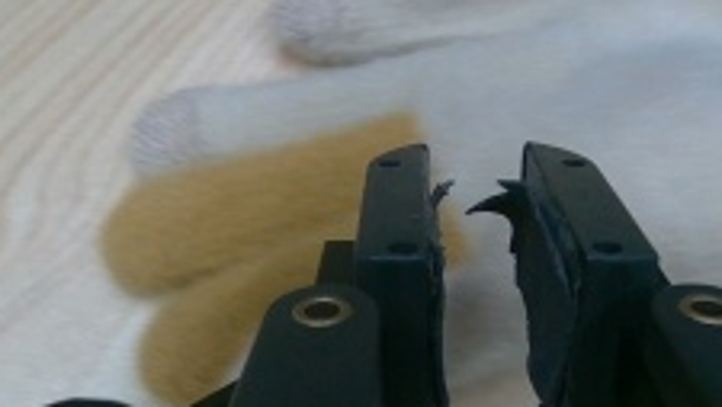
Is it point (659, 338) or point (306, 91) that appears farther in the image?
point (306, 91)

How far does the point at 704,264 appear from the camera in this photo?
4.45 inches

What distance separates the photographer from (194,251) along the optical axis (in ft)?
0.447

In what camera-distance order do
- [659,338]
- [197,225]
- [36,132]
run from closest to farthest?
1. [659,338]
2. [197,225]
3. [36,132]

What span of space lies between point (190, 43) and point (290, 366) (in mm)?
119

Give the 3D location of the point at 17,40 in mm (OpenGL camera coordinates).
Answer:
(-79, 38, -171)

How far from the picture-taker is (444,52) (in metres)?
0.160

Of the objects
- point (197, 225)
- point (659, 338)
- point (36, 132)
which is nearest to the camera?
point (659, 338)

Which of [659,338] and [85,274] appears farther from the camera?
[85,274]

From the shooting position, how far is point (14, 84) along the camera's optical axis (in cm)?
16.6

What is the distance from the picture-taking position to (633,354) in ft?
0.256

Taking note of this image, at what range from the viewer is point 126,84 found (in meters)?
0.165

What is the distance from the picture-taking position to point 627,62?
5.95 inches

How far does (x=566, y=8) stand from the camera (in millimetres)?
163

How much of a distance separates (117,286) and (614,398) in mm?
102

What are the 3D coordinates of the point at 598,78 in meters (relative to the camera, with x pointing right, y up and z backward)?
(0.052, 0.028, -0.149)

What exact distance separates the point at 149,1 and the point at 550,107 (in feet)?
0.325

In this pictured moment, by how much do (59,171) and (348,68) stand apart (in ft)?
0.218

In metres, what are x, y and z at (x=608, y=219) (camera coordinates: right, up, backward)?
(0.031, -0.002, -0.085)

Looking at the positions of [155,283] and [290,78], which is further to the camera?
[290,78]

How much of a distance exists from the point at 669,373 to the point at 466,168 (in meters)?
0.082

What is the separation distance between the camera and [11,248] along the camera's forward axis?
0.491 feet
